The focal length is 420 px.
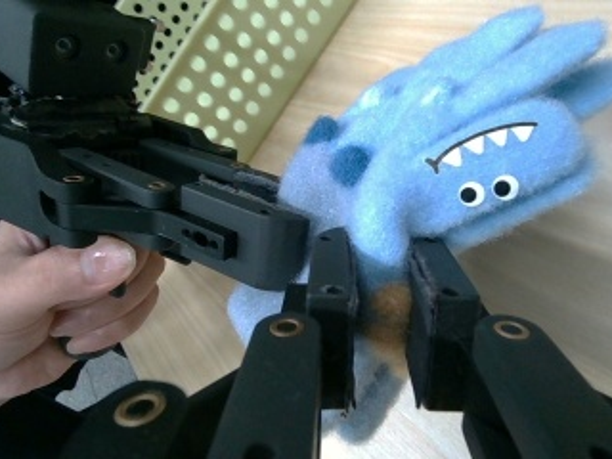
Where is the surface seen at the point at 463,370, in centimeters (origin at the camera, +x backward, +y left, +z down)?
(-7.1, -2.8, 2.5)

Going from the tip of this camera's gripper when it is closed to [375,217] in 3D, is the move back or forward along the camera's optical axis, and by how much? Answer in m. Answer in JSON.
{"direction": "back", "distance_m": 0.019}

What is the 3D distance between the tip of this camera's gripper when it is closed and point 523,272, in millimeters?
83

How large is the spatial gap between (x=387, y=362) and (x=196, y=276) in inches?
8.88

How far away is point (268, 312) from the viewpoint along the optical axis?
4.65 inches

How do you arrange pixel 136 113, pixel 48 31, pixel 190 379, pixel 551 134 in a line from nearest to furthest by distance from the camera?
1. pixel 551 134
2. pixel 48 31
3. pixel 136 113
4. pixel 190 379

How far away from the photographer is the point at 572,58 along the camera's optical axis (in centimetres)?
8.5

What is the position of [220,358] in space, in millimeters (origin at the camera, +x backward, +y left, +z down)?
(-249, 50, 76)

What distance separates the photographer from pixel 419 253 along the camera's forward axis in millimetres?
88

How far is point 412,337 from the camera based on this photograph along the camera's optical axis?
0.09 meters

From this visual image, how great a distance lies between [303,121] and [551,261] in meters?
0.18

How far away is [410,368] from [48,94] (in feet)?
0.55

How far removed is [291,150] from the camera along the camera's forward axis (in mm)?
280

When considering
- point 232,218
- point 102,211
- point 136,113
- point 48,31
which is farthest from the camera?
point 136,113

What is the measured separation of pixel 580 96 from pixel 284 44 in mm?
225

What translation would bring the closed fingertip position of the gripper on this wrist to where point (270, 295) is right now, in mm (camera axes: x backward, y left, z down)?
(-8, 26, 12)

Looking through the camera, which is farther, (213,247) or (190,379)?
(190,379)

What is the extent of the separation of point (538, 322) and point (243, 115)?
21.8 centimetres

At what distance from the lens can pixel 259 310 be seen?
0.12 m

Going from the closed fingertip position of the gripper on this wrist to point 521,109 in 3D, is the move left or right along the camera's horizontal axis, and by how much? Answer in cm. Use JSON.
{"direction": "right", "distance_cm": 2.9}

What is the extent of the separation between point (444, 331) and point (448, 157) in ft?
0.13

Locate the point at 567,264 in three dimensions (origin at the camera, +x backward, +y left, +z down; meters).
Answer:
(-0.147, -0.097, 0.013)

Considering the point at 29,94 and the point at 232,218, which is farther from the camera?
the point at 29,94

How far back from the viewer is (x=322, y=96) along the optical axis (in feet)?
0.92

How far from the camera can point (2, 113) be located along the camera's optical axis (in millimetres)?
161

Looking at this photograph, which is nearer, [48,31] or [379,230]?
[379,230]

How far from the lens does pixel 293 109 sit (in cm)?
29.5
